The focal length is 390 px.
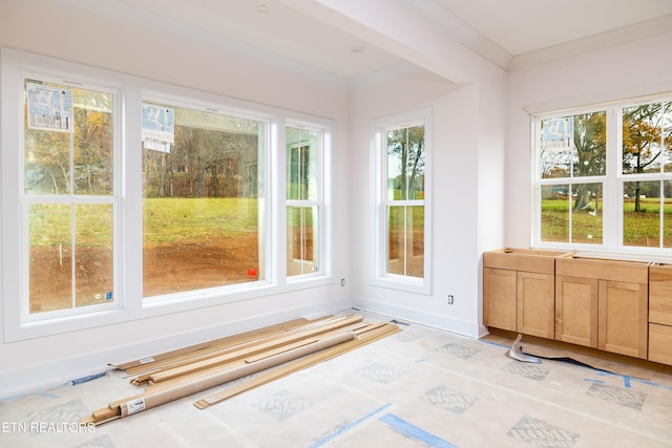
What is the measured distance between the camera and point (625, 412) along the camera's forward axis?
8.21ft

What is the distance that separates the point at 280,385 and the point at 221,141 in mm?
2467

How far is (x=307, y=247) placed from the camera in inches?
190

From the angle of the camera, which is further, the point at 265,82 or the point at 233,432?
the point at 265,82

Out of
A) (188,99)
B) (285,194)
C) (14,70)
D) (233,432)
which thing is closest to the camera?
(233,432)

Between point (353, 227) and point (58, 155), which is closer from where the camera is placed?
point (58, 155)

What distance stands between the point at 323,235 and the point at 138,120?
2.49 m

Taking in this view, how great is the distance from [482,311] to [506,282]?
392mm

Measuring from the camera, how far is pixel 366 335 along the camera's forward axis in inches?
155

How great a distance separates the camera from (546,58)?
13.1 feet

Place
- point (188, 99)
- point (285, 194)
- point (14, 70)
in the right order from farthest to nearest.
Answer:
point (285, 194) → point (188, 99) → point (14, 70)

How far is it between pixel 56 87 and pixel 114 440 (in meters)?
2.57

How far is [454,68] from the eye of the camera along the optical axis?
3.60 metres

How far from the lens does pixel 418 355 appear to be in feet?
11.4

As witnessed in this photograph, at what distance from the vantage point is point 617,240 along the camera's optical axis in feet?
12.4

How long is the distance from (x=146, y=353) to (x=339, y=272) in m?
2.45

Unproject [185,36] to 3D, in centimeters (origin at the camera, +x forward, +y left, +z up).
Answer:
(349, 135, 168)

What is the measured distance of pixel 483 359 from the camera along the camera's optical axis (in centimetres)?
339

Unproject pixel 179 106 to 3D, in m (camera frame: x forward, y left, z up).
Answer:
(3.67, 1.48, 1.11)

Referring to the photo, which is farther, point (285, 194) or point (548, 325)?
point (285, 194)

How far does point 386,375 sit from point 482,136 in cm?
252

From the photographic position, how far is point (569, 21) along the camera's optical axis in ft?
11.2

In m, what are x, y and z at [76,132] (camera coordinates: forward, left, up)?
(3.10, 2.07, 0.73)
